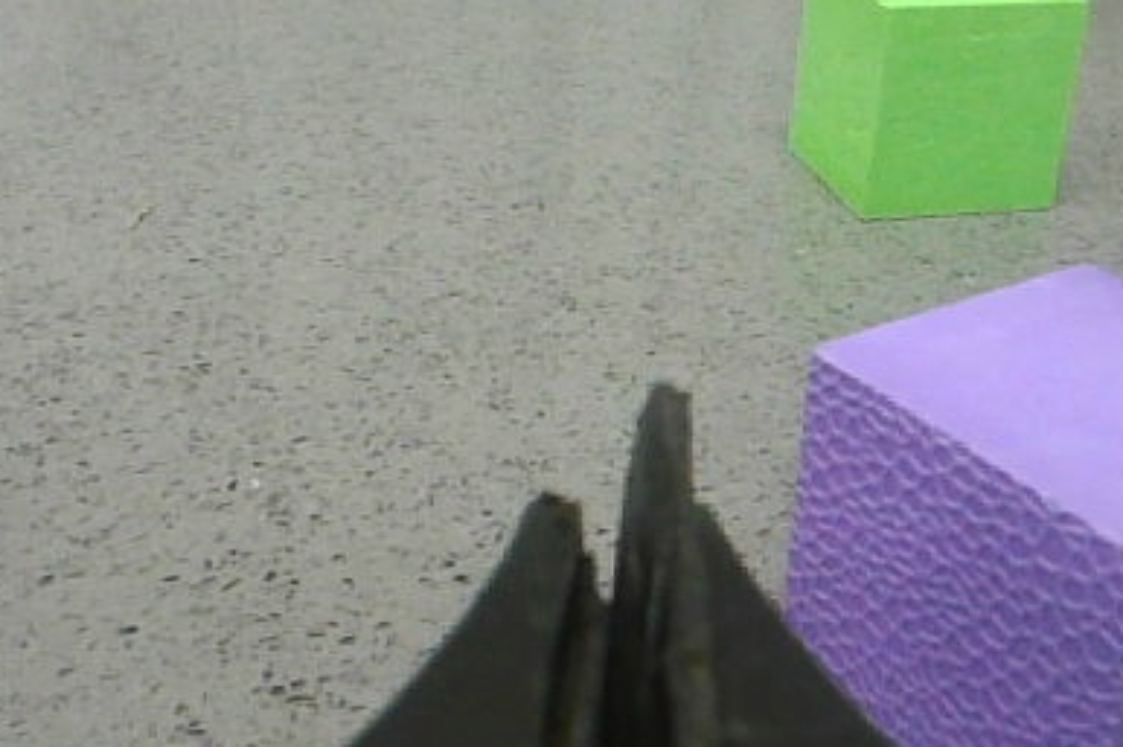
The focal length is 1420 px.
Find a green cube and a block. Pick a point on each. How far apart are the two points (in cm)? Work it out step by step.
Green cube: pixel (938, 59), depth ≈ 38.6 cm
Block: pixel (1101, 530), depth ≈ 16.7 cm
Offset in the image plane ≈ 9.3 cm
Depth offset = 38.6 − 16.7 = 21.9 cm
Total distance = √(offset in the image plane² + depth offset²) = √(9.3² + 21.9²) = 23.8 cm
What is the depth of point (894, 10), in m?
0.377
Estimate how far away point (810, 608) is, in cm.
21.7
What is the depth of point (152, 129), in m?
0.446
